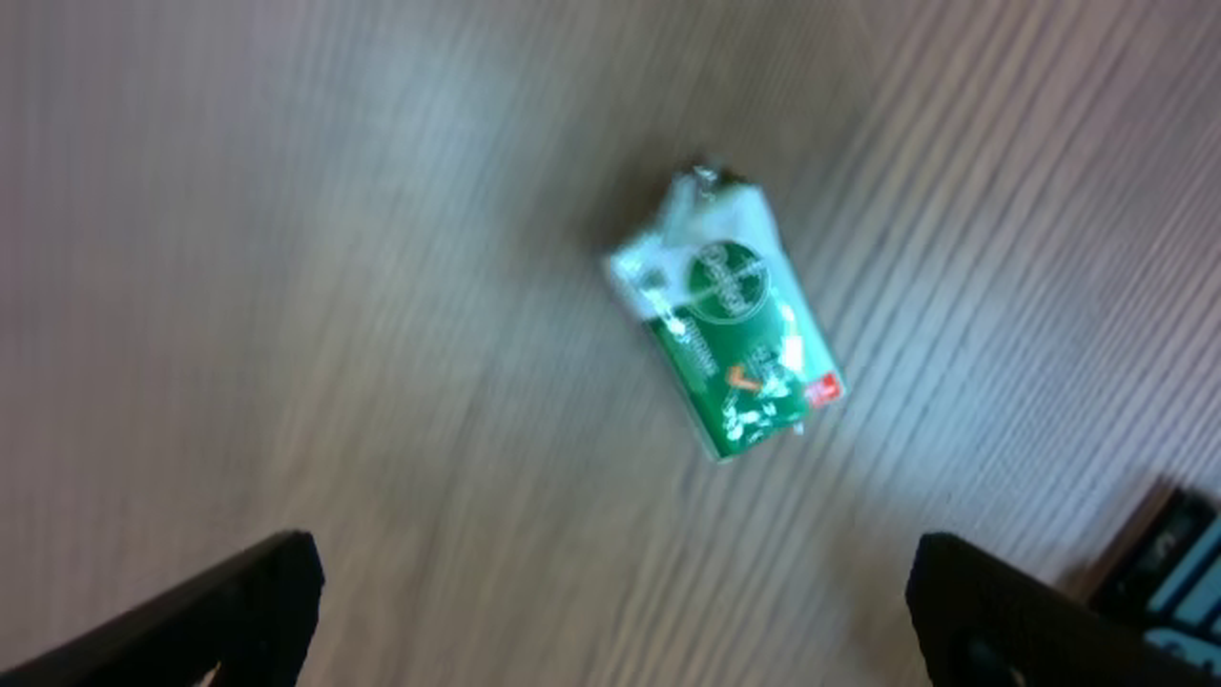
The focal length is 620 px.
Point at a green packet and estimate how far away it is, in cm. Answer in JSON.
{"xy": [701, 277], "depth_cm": 20.6}
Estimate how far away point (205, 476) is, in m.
0.26
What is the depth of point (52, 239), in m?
0.23
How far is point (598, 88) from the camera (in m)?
0.21
